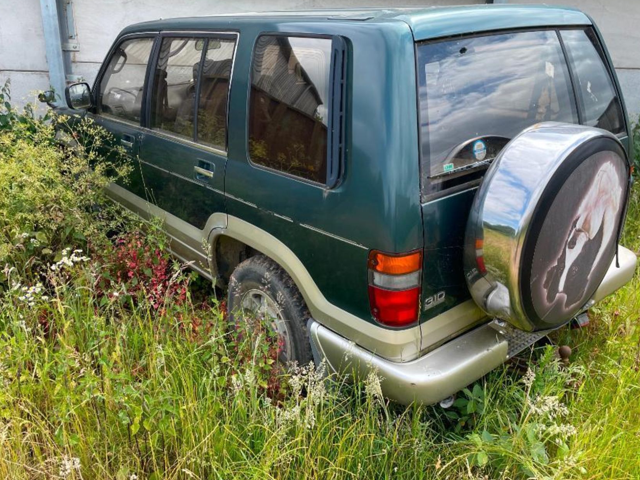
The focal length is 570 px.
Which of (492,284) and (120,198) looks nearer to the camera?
(492,284)

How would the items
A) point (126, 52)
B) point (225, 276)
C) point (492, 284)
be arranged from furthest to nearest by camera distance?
point (126, 52) → point (225, 276) → point (492, 284)

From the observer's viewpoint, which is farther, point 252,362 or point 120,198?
point 120,198

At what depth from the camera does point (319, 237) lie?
2.55m

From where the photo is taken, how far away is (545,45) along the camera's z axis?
2795 mm

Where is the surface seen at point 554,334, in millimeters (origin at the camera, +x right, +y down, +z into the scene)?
(1386, 558, 3334)

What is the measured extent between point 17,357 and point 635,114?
6628mm

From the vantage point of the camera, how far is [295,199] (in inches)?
104

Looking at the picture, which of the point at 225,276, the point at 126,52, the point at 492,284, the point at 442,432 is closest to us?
the point at 492,284

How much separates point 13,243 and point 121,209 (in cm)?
88

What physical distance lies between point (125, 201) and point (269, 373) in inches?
85.0

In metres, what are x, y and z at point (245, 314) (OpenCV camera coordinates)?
(-0.41, 0.41, 3.14)

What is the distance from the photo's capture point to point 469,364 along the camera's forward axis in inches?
94.9

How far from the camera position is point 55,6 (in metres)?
5.91

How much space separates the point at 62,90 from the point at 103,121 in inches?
91.6

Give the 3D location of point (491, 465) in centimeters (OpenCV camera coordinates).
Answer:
(72, 95, 239)

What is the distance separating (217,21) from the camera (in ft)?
10.5

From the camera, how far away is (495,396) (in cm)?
282

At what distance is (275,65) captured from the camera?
109 inches

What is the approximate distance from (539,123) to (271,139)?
4.10ft

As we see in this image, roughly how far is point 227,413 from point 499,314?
4.03 ft

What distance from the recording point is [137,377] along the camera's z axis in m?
2.80

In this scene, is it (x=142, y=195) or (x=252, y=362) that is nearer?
(x=252, y=362)
